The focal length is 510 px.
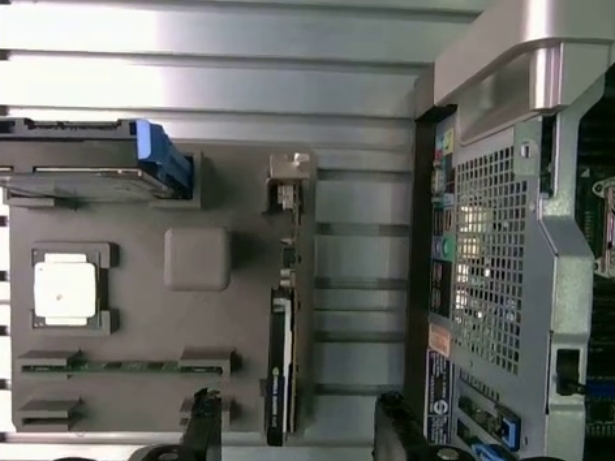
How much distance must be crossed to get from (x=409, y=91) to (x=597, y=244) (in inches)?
6.82

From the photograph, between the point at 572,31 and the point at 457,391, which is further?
the point at 457,391

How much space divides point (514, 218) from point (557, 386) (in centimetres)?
8.0

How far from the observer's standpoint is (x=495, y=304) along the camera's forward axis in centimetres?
27.0

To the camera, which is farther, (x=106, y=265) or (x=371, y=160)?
(x=371, y=160)

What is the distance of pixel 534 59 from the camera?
230 millimetres

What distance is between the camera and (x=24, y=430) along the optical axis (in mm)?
333

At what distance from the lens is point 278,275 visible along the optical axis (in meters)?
0.372

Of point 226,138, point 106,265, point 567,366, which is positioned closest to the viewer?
point 567,366

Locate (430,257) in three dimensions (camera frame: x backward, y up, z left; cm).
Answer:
(-36.8, -1.9, -8.7)

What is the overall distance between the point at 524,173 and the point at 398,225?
156 mm

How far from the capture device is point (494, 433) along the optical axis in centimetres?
26.3

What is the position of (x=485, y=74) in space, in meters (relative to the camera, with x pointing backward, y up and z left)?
(-0.269, 0.079, -0.090)

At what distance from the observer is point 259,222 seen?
0.371 meters

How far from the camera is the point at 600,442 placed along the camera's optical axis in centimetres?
37.6

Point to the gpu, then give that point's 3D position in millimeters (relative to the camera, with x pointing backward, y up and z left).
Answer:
[279,361], at (-295, -76, 16)

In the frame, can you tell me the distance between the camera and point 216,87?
1.228ft

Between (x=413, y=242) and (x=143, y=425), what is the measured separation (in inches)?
9.22
